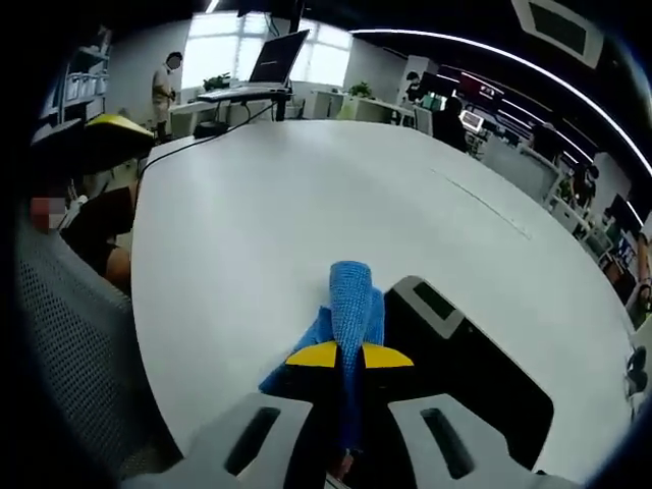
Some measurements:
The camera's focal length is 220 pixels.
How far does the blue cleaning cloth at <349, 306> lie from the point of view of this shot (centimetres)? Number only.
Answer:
11.3
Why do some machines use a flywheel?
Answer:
A flywheel stores rotational energy and helps keep the machine's speed steady.
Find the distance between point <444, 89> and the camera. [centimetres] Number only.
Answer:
271.5
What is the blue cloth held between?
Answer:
The blue cloth is held between the yellow-tipped jaws of the gripper.
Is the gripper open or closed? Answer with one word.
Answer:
Closed
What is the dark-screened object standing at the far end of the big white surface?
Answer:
It is an open laptop.
